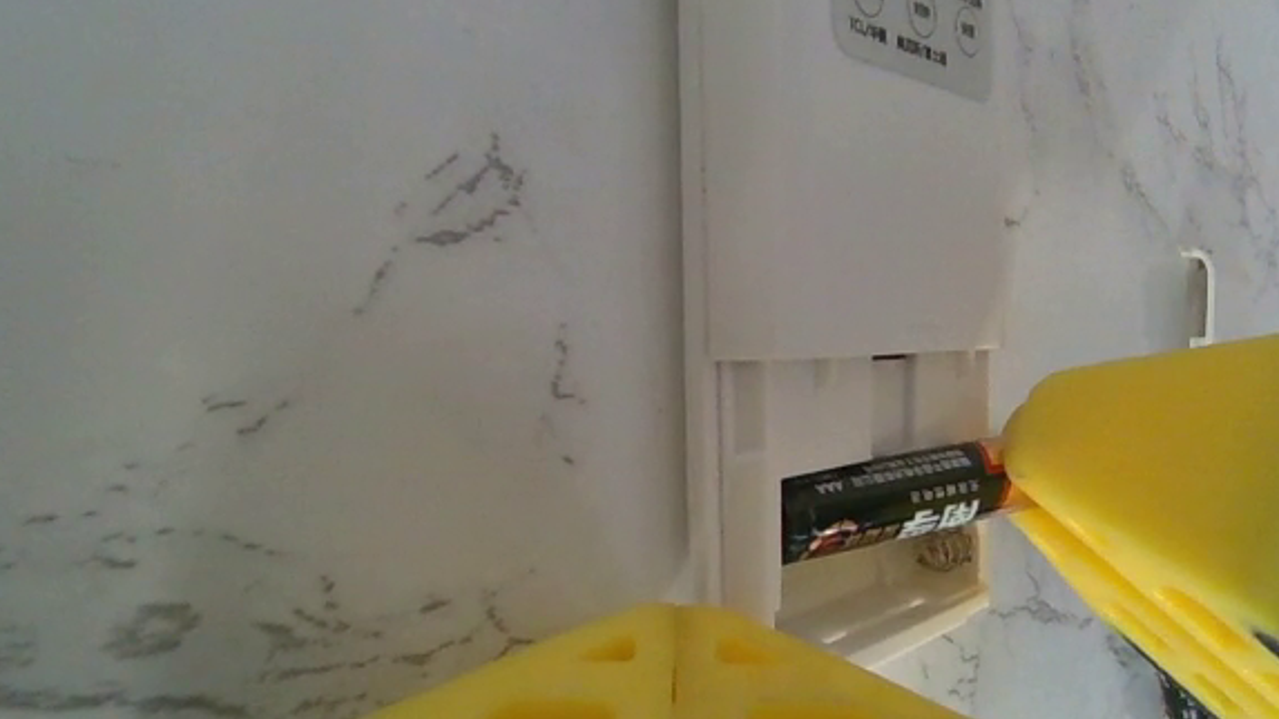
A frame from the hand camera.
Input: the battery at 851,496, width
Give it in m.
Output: 0.010 m
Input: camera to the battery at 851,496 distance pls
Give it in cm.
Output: 10.5 cm
